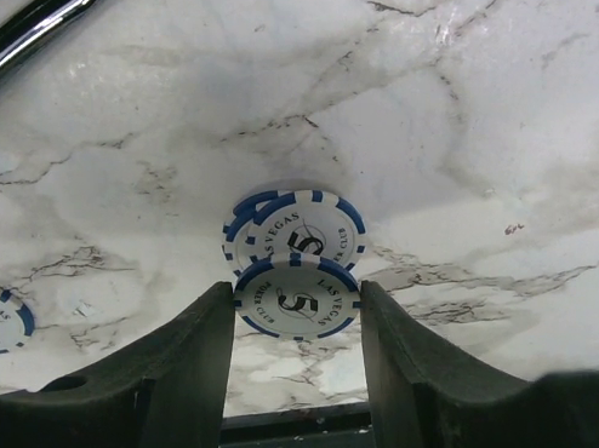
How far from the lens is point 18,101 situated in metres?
0.14

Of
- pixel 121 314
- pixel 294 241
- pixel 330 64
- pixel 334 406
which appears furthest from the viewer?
pixel 334 406

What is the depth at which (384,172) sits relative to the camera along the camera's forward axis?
160mm

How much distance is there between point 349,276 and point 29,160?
0.345ft

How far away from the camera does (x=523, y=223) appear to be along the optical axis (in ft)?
0.58

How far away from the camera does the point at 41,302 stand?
18.6 cm

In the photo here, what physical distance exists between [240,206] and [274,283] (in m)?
0.03

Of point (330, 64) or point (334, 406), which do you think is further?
point (334, 406)

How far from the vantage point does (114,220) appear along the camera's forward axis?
0.17m

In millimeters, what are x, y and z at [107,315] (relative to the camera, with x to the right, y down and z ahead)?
(-77, 37, 193)

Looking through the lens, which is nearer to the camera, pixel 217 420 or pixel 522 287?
pixel 217 420

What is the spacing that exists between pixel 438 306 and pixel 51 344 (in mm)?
165

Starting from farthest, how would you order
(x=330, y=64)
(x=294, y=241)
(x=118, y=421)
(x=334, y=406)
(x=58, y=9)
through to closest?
(x=334, y=406)
(x=294, y=241)
(x=330, y=64)
(x=58, y=9)
(x=118, y=421)

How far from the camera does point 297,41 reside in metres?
0.13

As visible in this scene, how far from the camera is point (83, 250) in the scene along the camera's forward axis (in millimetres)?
172

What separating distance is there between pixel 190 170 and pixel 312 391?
13.5 cm

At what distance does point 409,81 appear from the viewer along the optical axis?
0.14 m

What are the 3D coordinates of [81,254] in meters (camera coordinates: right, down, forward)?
(-0.078, 0.011, 0.173)

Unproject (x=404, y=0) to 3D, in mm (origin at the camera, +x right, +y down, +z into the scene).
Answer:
(28, -60, 128)

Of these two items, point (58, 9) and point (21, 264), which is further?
point (21, 264)

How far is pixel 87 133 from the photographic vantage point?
0.15 meters

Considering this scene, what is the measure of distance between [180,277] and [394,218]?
84mm

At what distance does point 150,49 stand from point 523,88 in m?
0.11
